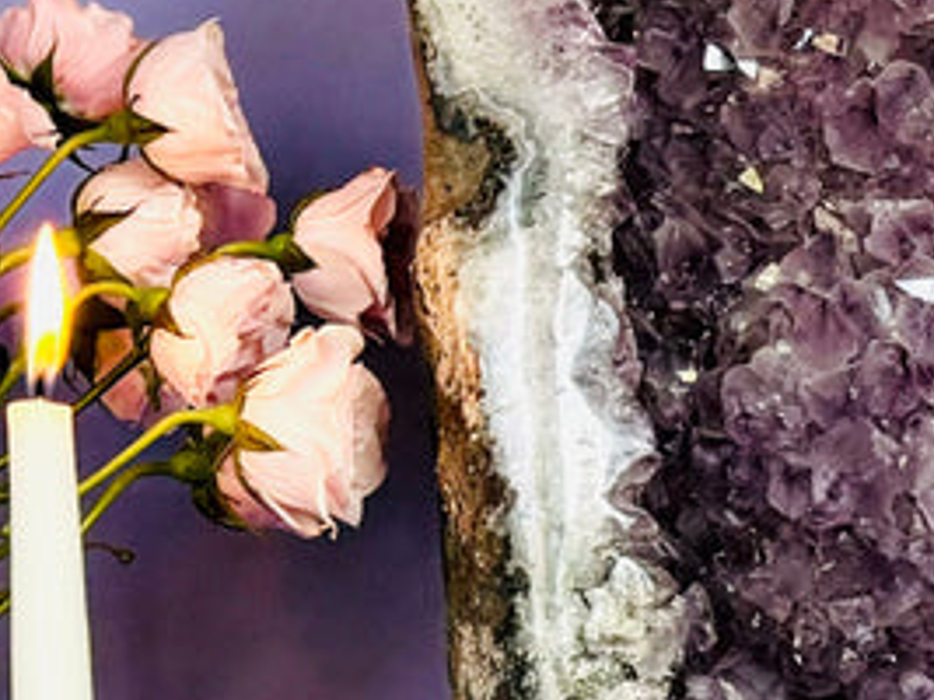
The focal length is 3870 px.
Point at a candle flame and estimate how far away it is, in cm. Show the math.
Pixel: (43, 313)
Edges: (43, 386), (47, 225)
Size in pixels = sqrt((47 - 43)**2 + (386 - 225)**2) = 161 px
True size ~ 3.3 cm
Distance = focal length * true size / size in pixels = 3870 * 3.3 / 161 = 79.3 cm
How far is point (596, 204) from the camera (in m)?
0.797
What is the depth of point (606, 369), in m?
0.793
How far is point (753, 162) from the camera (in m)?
0.814
